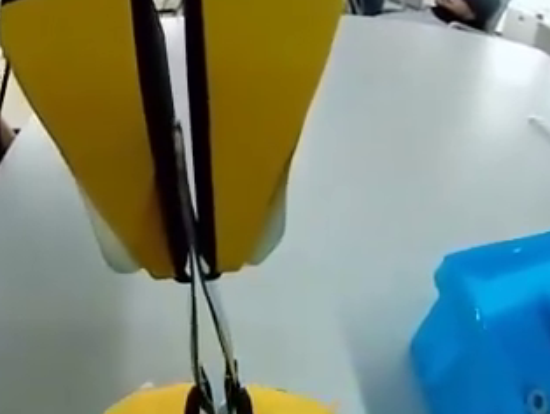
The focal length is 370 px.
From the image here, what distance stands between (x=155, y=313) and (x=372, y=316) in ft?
0.34

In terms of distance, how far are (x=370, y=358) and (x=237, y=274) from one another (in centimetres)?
7.7

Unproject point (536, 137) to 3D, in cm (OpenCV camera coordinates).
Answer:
(30.1, -8.0, 33.9)

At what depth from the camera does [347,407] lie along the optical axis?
0.13 metres

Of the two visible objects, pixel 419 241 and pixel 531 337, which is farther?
pixel 419 241

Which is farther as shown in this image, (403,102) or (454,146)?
(403,102)

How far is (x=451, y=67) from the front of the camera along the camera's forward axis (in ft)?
1.59

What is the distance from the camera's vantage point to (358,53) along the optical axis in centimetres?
48.1

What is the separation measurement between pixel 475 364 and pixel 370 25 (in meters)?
0.68

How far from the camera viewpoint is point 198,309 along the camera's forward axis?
0.537 feet

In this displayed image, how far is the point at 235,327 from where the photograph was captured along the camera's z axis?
158 mm

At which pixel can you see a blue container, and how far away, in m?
(482, 337), 0.102 m

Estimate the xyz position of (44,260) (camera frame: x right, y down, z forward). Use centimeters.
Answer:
(-12.7, 2.9, 17.6)

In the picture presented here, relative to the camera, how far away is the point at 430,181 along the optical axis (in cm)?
25.3

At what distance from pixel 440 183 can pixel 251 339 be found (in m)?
0.18

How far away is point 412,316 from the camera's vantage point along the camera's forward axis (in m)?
0.17

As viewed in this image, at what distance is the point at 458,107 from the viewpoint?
365mm

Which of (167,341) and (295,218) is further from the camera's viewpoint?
(295,218)
